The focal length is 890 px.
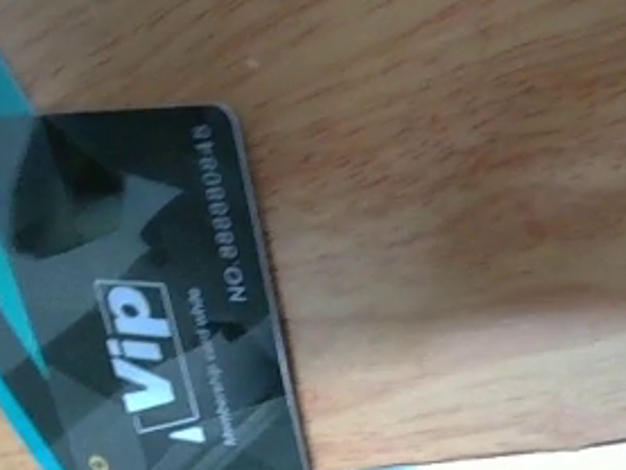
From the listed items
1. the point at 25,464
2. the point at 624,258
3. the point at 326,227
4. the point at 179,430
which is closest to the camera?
the point at 624,258

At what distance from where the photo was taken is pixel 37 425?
177 millimetres

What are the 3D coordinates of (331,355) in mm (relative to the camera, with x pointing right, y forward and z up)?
(3, 135, -18)

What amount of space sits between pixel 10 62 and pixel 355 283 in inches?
2.53

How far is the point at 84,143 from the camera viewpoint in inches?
5.60

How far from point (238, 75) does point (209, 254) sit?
2.8 centimetres

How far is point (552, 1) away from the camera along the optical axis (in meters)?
0.101

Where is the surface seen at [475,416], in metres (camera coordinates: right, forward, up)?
(0.024, 0.126, -0.026)

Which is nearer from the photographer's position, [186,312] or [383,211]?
[383,211]

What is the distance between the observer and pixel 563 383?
0.117 m

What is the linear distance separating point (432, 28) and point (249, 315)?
0.053 meters

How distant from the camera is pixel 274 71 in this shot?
122 millimetres

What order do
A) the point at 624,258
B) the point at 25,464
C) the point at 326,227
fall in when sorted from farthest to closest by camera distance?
the point at 25,464 > the point at 326,227 > the point at 624,258

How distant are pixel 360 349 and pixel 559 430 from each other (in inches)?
1.24

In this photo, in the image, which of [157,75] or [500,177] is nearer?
[500,177]

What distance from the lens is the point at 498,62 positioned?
0.106m

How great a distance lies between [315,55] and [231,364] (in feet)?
0.173

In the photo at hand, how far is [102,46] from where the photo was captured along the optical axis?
13.5 centimetres

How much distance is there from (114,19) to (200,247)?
0.113 feet

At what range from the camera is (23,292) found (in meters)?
0.163

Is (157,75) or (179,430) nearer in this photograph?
(157,75)

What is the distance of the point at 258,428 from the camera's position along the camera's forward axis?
0.146m

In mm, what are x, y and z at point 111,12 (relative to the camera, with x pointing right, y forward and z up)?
(-28, 132, 31)
